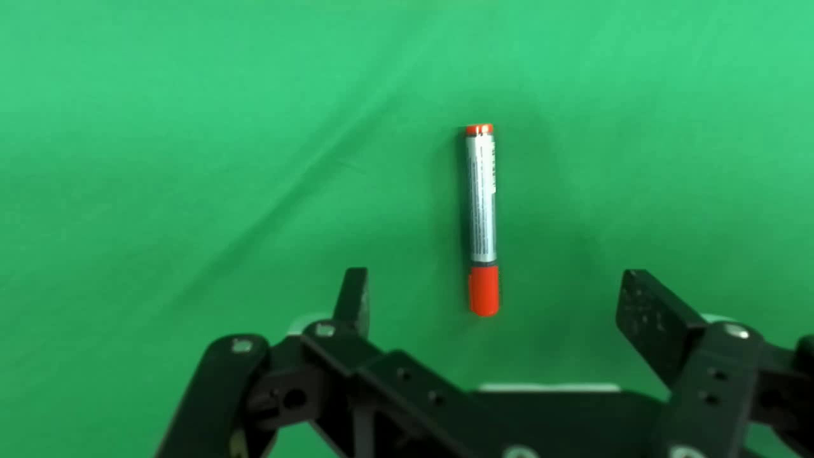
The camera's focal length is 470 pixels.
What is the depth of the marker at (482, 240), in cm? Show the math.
Real size: about 12.6 cm
Edges: (479, 124), (484, 315)
Size in the image = sqrt((484 - 479)^2 + (315 - 124)^2) = 191 px
Depth = focal length * real size / size in the image = 470 * 12.6 / 191 = 31.0 cm
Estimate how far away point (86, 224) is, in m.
0.30
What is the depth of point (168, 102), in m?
0.29
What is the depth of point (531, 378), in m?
0.34
